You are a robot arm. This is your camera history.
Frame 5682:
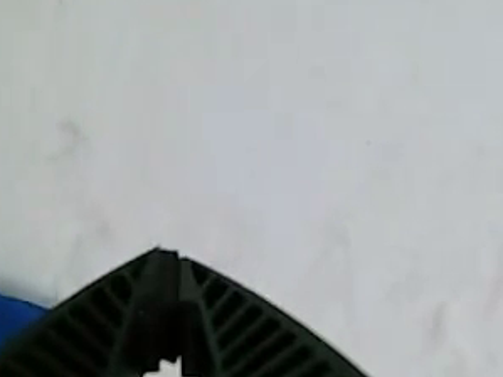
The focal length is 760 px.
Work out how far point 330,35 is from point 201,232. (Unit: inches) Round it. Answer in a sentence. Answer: The segment joining point 330,35 and point 201,232 has a length of 3 inches.
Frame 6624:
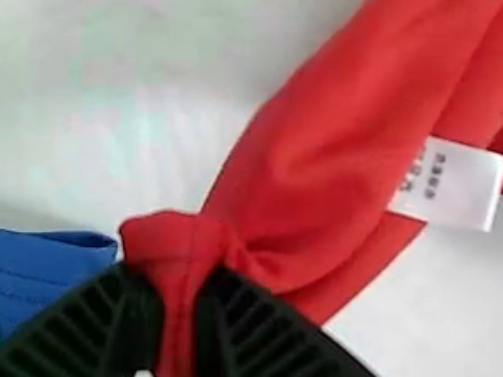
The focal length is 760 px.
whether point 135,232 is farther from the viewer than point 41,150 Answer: no
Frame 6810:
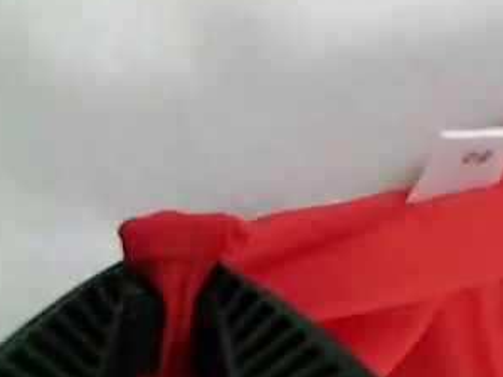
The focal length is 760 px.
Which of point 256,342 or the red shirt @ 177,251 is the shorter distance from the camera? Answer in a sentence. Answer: Between point 256,342 and the red shirt @ 177,251, the one more in the foreground is point 256,342.
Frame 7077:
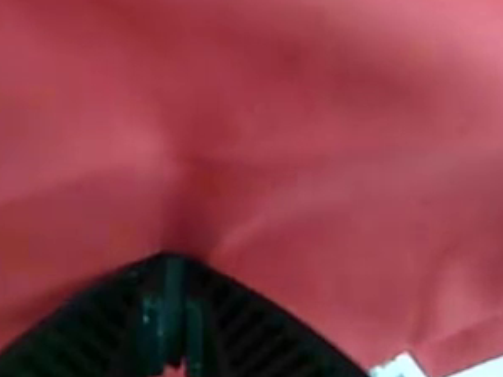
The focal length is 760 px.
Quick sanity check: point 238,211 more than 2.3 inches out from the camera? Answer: yes
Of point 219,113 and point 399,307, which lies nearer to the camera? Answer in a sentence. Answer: Of point 219,113 and point 399,307, nearest the camera position is point 219,113.
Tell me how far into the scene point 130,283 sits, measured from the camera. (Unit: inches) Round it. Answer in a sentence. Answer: From the viewpoint of this photo, point 130,283 is 5 inches away.
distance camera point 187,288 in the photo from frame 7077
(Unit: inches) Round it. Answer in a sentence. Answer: Relative to the camera, point 187,288 in the photo from frame 7077 sits at a depth of 5 inches.
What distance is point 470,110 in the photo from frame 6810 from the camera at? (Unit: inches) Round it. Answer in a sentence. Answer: The camera sees point 470,110 in the photo from frame 6810 at a depth of 7 inches.
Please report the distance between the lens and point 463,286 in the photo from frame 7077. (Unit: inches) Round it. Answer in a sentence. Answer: Along the camera's viewing axis, point 463,286 in the photo from frame 7077 is 6 inches out.
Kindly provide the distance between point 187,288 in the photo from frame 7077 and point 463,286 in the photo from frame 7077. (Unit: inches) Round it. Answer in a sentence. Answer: The distance separating point 187,288 in the photo from frame 7077 and point 463,286 in the photo from frame 7077 is roughly 3 inches.
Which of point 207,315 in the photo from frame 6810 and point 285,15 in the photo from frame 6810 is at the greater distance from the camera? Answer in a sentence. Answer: Of point 207,315 in the photo from frame 6810 and point 285,15 in the photo from frame 6810, the one farther from the camera is point 285,15 in the photo from frame 6810.
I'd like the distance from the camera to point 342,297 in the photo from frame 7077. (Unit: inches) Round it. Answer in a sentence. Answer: The photo places point 342,297 in the photo from frame 7077 at a depth of 6 inches.
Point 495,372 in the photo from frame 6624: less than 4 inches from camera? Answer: no
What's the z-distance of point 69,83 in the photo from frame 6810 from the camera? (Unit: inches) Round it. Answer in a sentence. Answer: Point 69,83 in the photo from frame 6810 is at a depth of 7 inches.
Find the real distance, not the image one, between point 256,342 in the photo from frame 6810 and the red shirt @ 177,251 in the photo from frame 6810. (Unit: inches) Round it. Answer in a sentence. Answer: A straight line from point 256,342 in the photo from frame 6810 to the red shirt @ 177,251 in the photo from frame 6810 would be 1 inch long.
